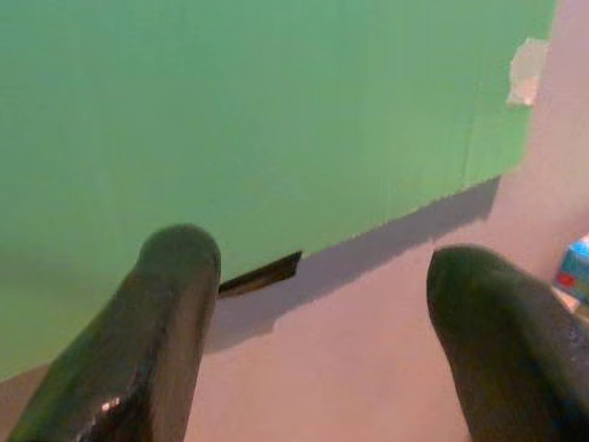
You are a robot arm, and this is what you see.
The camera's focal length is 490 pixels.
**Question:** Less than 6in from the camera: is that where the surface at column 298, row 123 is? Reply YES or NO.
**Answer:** NO.

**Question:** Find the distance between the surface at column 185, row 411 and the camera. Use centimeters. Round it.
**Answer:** 8cm.

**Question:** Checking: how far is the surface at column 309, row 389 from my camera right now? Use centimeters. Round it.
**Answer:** 38cm.

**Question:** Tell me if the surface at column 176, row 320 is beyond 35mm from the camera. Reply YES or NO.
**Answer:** YES.

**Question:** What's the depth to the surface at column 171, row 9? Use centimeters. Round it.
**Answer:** 17cm.

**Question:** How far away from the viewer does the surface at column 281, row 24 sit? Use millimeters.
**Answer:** 199mm.

